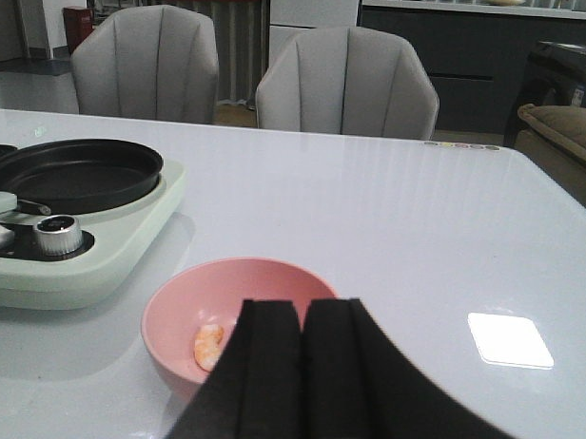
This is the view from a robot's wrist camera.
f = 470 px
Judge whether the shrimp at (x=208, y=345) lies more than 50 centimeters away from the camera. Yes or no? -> No.
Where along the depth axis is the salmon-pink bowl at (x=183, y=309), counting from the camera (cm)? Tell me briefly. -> I'd say 34.9 centimeters.
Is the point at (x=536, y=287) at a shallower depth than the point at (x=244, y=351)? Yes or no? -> No.
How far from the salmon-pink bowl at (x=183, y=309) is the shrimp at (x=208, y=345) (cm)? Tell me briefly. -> Estimated: 3.3 centimeters.
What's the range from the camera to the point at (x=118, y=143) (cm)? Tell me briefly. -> Roughly 56.0 centimeters from the viewpoint.
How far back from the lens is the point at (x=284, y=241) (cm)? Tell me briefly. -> 53.4 centimeters, roughly.
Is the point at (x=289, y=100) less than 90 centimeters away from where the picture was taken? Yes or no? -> No.
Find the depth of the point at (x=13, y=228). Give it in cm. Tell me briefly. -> Roughly 39.7 centimeters.
